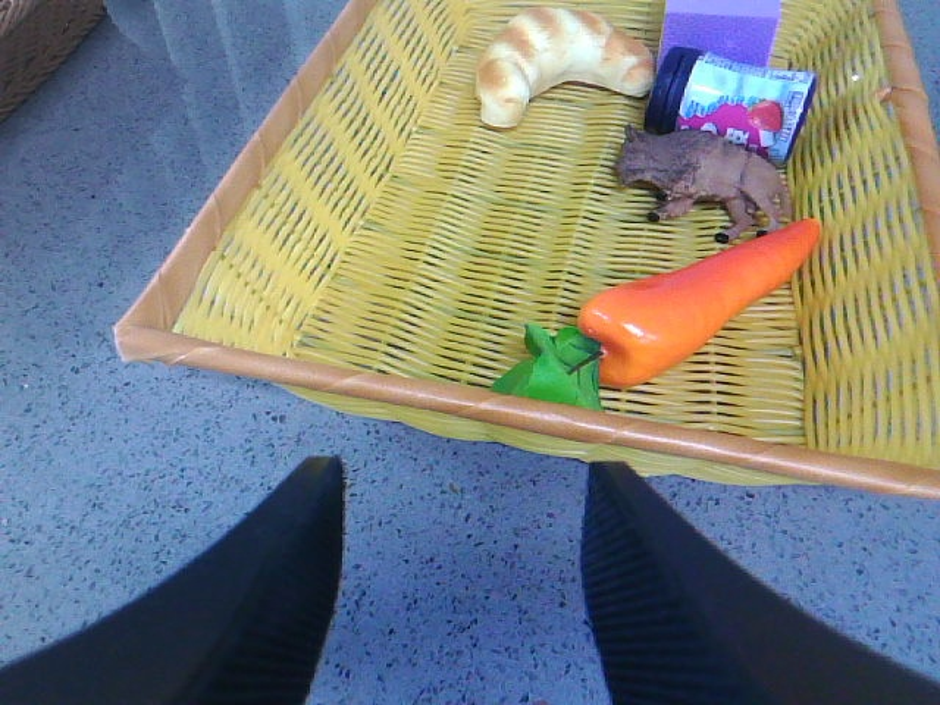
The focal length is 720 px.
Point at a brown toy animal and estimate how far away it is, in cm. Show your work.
Position in the image: (693, 165)
Edge pixels: (618, 157), (791, 211)
Size in pixels = sqrt((791 - 618)**2 + (211 - 157)**2) = 181 px
Actual size ~ 9.0 cm
Distance = focal length * actual size / size in pixels = 720 * 9.0 / 181 = 35.8 cm
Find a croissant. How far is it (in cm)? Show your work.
Position in the image: (547, 47)
Edge pixels: (476, 78), (637, 39)
Size in pixels = sqrt((637 - 476)**2 + (78 - 39)**2) = 166 px
Actual size ~ 10.1 cm
Distance = focal length * actual size / size in pixels = 720 * 10.1 / 166 = 43.8 cm
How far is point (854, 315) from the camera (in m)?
0.296
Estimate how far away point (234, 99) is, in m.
0.459
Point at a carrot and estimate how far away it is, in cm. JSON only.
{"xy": [651, 322], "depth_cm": 28.7}
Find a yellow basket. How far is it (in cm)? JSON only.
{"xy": [367, 265], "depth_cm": 35.5}
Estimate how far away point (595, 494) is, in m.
0.105
